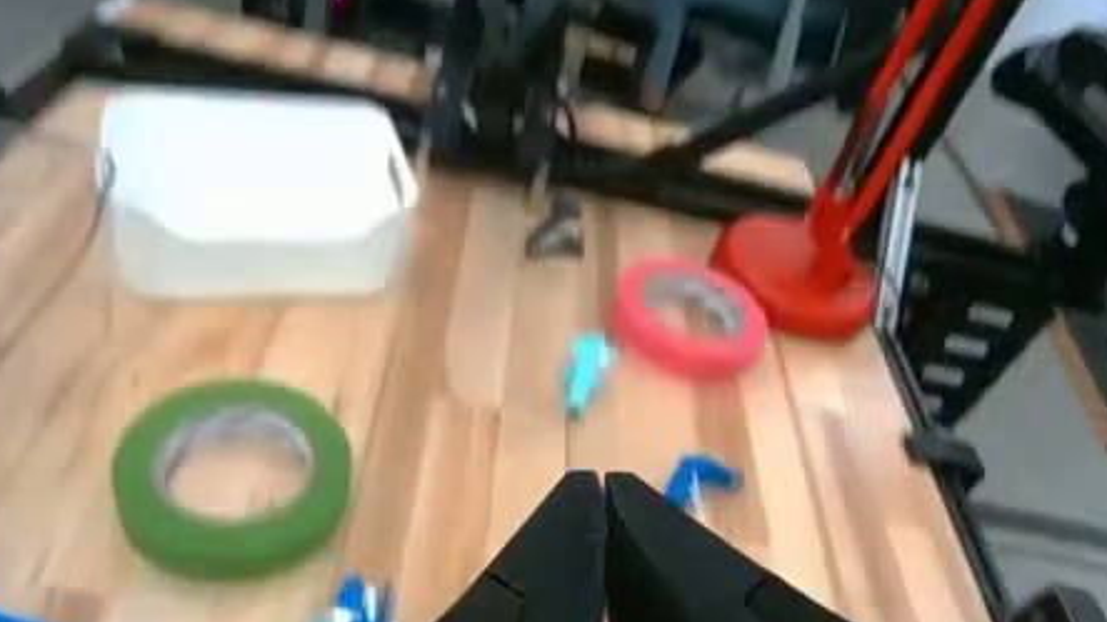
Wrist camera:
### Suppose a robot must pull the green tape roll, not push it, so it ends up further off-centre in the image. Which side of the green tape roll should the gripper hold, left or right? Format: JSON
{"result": "left"}

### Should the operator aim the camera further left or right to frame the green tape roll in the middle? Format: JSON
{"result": "left"}

